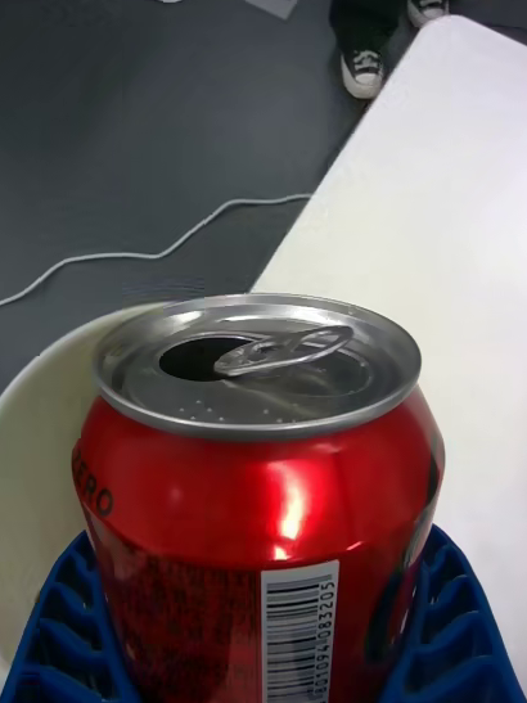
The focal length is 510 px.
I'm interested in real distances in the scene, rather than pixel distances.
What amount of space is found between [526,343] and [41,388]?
0.428 m

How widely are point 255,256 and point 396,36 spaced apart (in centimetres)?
79.4

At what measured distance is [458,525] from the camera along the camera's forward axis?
448 millimetres

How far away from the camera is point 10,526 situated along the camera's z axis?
0.265m

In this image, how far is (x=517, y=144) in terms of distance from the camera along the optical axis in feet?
1.724

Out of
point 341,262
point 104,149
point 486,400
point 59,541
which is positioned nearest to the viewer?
point 59,541

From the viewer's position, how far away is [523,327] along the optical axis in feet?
1.588

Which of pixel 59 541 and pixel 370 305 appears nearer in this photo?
pixel 59 541

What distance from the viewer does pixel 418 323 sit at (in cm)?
48.8

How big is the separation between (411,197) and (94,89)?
1248mm

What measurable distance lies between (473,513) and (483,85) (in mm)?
444

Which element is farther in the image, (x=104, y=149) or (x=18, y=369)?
(x=104, y=149)

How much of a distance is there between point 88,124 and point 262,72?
0.509 m

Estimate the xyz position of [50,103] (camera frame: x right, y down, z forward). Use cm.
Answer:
(-59.8, -69.8, 141.9)

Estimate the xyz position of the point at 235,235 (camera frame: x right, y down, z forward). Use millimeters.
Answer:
(-72, -303, 1327)

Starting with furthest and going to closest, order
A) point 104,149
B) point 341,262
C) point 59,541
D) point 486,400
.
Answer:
point 104,149 → point 341,262 → point 486,400 → point 59,541

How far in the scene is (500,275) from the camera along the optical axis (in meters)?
0.496

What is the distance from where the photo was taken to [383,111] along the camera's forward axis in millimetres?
539

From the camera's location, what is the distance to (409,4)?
142.7 cm

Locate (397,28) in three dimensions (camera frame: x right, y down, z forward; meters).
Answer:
(0.389, -0.935, 1.462)

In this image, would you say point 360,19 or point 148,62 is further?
point 148,62

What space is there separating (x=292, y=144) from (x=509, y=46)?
0.876 metres

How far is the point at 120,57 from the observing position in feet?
4.729
